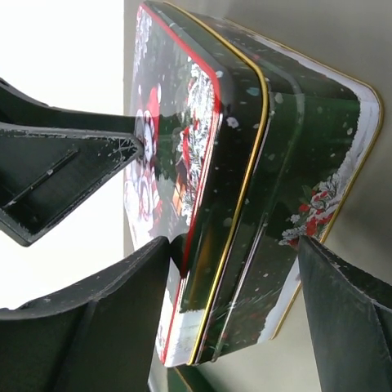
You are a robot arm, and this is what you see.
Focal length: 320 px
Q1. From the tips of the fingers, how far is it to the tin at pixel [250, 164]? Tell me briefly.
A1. The tin at pixel [250, 164] sits 59 millimetres from the gripper's fingertips.

